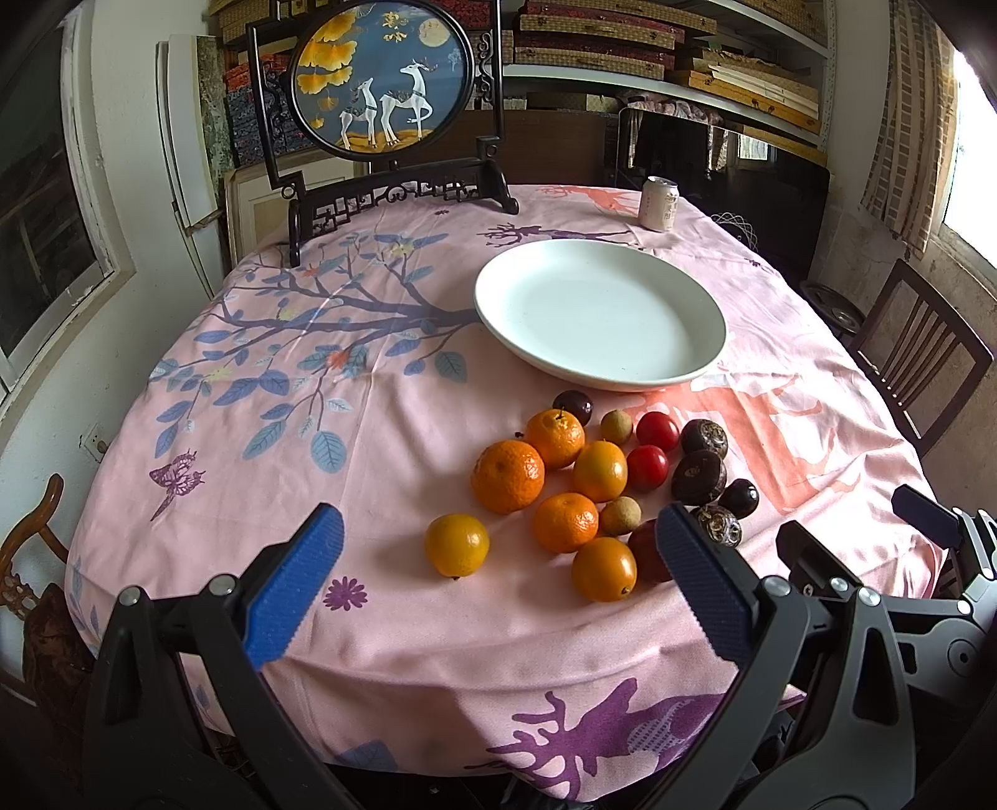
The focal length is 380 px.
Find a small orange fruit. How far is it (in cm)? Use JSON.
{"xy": [506, 479], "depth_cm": 21.5}
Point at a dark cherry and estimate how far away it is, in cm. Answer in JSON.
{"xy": [572, 400], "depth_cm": 27.4}
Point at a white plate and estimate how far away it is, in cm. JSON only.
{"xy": [607, 316], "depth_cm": 37.5}
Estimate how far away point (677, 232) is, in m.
0.577
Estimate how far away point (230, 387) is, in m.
0.314
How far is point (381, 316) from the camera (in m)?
0.386
